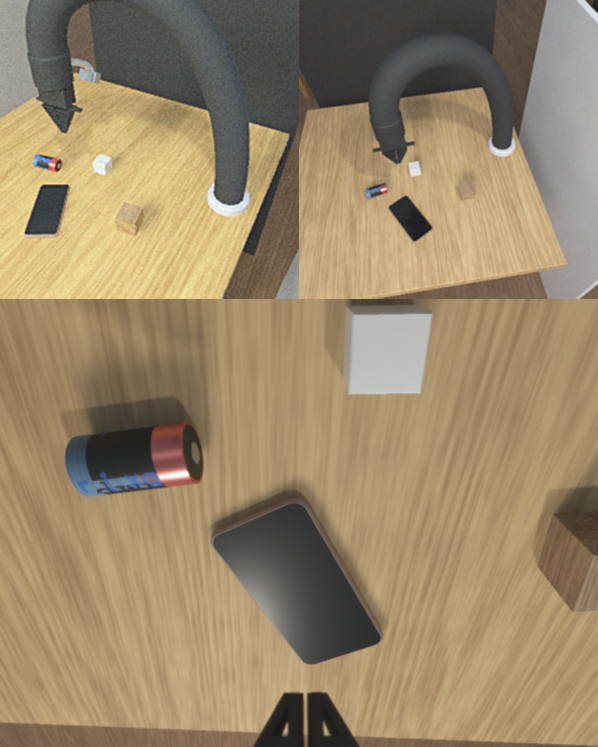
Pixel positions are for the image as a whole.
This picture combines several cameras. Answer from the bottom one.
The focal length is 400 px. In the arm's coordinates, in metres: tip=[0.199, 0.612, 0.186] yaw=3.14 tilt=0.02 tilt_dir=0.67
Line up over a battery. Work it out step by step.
Battery: at (135, 459)
Going straight down, the gripper lands at: (305, 468)
Error right in the image ≈ -0.084 m
Error up in the image ≈ 0.021 m
Image right, in the arm's axes = (cos(yaw), sin(yaw)) = (cos(3.14), sin(3.14)) = (-1.000, 0.002)
Image up, in the arm's axes = (-sin(yaw), cos(yaw)) = (-0.002, -1.000)
Move = error right * image right + error up * image up = -0.084 * (-1.000, 0.002) + 0.021 * (-0.002, -1.000) = (0.084, -0.021) m
Goal = tip + move = (0.199, 0.612) + (0.084, -0.021) = (0.283, 0.591) m
Length of the move = sqrt(0.084^2 + (-0.021)^2) = 0.087 m
Lined up before the move (within 0.02 m)? 0.087 >= 0.02, so no
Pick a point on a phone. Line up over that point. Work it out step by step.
Phone: at (298, 580)
Going straight down, the gripper lands at: (305, 468)
Error right in the image ≈ -0.005 m
Error up in the image ≈ -0.079 m
Image right, in the arm's axes = (cos(yaw), sin(yaw)) = (cos(3.14), sin(3.14)) = (-1.000, 0.002)
Image up, in the arm's axes = (-sin(yaw), cos(yaw)) = (-0.002, -1.000)
Move = error right * image right + error up * image up = -0.005 * (-1.000, 0.002) + (-0.079) * (-0.002, -1.000) = (0.005, 0.079) m
Goal = tip + move = (0.199, 0.612) + (0.005, 0.079) = (0.204, 0.691) m
Length of the move = sqrt(0.005^2 + 0.079^2) = 0.079 m
Lined up before the move (within 0.02 m)? 0.079 >= 0.02, so no
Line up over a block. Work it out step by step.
Block: at (386, 349)
Going straight down, the gripper lands at: (305, 468)
Error right in the image ≈ 0.035 m
Error up in the image ≈ 0.070 m
Image right, in the arm's axes = (cos(yaw), sin(yaw)) = (cos(3.14), sin(3.14)) = (-1.000, 0.002)
Image up, in the arm's axes = (-sin(yaw), cos(yaw)) = (-0.002, -1.000)
Move = error right * image right + error up * image up = 0.035 * (-1.000, 0.002) + 0.070 * (-0.002, -1.000) = (-0.035, -0.070) m
Goal = tip + move = (0.199, 0.612) + (-0.035, -0.070) = (0.164, 0.542) m
Length of the move = sqrt((-0.035)^2 + (-0.070)^2) = 0.078 m
Lined up before the move (within 0.02 m)? 0.078 >= 0.02, so no
